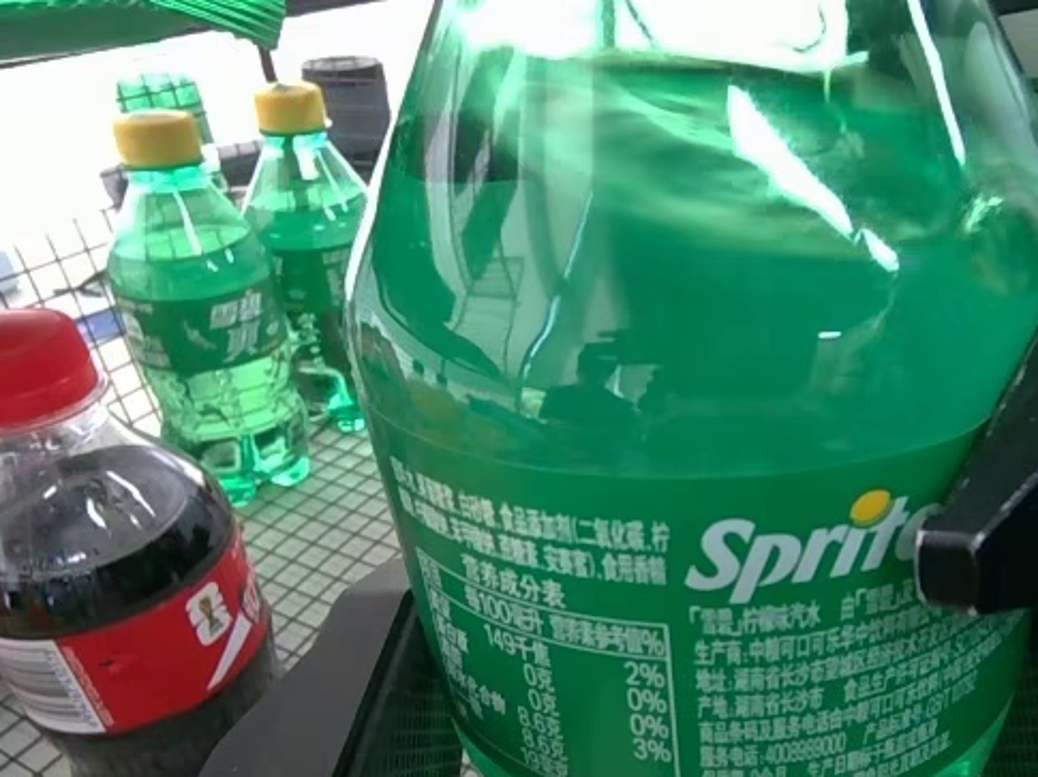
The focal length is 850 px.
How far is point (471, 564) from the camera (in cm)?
6.0
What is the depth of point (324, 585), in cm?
34.5
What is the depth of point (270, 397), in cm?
36.2
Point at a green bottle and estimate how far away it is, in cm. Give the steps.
Pixel: (189, 270)
Edges: (145, 111), (251, 497)
Span in the image = √((251 - 145)² + (497 - 111)²) = 400 px
Actual span ≈ 16.0 cm
Distance from the camera = focal length × actual span / span in the image = 850 × 16.0 / 400 = 34.0 cm
